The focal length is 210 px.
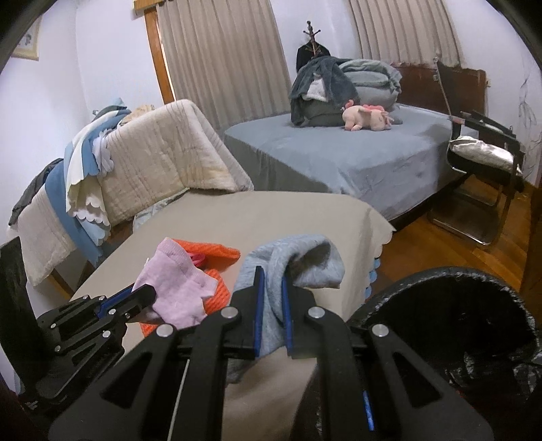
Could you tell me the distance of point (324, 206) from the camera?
0.416 meters

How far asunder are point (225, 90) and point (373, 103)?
1782 millimetres

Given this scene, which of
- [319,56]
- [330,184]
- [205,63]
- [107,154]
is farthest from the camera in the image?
[319,56]

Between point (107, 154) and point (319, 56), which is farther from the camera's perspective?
point (319, 56)

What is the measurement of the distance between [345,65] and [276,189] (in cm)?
104.8

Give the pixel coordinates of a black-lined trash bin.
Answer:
(451, 325)

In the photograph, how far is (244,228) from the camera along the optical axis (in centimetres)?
42.0

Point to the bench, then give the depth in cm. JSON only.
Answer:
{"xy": [257, 216], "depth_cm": 44.2}

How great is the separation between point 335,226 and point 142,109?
0.799 m

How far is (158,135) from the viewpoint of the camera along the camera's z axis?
0.491 meters

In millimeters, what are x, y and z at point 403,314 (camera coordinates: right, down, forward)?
(172, 121, 213)

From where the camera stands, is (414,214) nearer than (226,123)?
Yes

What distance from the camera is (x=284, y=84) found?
2.307 meters

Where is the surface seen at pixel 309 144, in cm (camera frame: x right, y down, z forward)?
(17.8, -37.8, 94.2)

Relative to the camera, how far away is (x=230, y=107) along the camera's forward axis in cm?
223.1

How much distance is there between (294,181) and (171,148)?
509 millimetres

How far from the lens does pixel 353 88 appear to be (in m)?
1.089

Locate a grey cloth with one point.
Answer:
(298, 261)

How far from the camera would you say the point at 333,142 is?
89.8cm

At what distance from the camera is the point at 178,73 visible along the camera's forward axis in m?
1.754
